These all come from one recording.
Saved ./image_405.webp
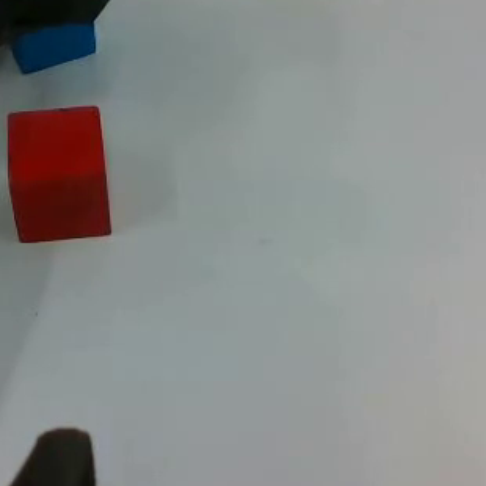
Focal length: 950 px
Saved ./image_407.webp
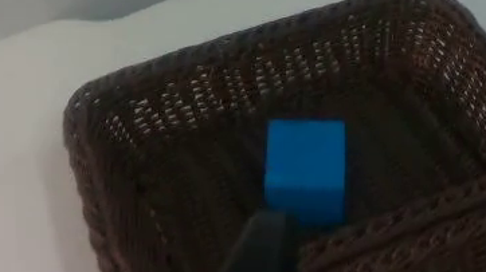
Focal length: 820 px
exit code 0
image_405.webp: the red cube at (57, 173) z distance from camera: 46.2 cm
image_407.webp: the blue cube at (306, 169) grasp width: 4.9 cm
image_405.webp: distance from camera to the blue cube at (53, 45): 57.5 cm
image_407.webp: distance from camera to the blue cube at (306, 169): 50.6 cm
